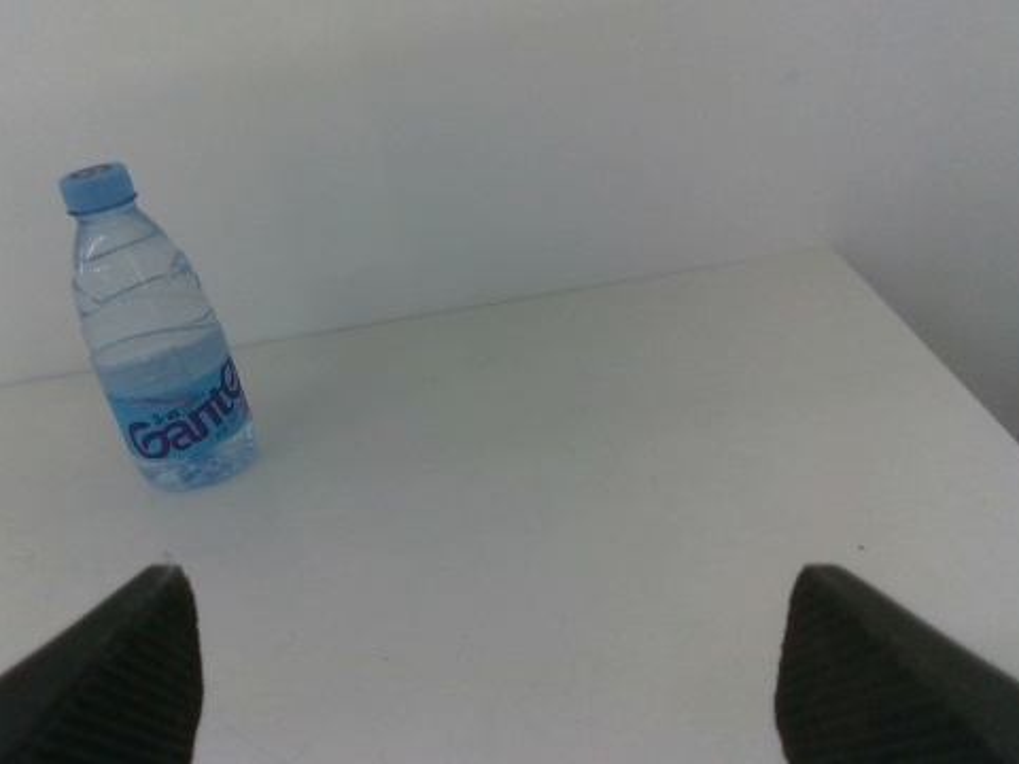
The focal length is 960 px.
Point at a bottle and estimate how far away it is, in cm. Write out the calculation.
Location: (164, 363)
Edge pixels: (80, 169), (216, 483)
Apparent size = sqrt((216 - 80)^2 + (483 - 169)^2) = 342 px
True size: about 16.9 cm
Distance = focal length * true size / apparent size = 960 * 16.9 / 342 = 47.4 cm
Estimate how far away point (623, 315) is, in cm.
59.8
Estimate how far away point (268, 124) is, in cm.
58.8
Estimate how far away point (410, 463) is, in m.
0.489
